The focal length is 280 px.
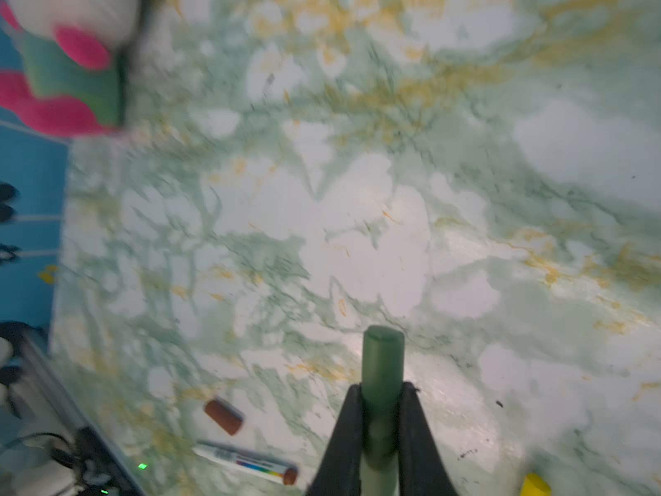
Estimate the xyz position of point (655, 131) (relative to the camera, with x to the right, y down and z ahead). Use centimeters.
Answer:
(15.0, -5.1, 10.3)

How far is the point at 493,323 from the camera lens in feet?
0.48

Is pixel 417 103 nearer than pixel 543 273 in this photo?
No

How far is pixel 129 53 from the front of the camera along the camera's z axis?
0.33 m

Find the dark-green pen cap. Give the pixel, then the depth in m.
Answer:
(383, 356), 0.078 m

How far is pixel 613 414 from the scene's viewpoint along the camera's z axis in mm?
119

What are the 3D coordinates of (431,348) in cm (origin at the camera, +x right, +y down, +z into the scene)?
(6.5, 6.0, 16.8)

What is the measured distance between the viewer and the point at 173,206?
0.31 metres

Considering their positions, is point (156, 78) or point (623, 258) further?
point (156, 78)

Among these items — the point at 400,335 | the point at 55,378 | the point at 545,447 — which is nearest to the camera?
the point at 400,335

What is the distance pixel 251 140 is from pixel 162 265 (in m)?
0.17

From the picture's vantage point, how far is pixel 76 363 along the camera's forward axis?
450 mm

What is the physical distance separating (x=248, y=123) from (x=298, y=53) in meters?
0.07

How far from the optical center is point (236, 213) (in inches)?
10.18

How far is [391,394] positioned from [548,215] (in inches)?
4.81

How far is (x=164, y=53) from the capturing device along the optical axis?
299mm

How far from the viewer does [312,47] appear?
0.20 metres

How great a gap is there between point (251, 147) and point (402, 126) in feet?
0.44
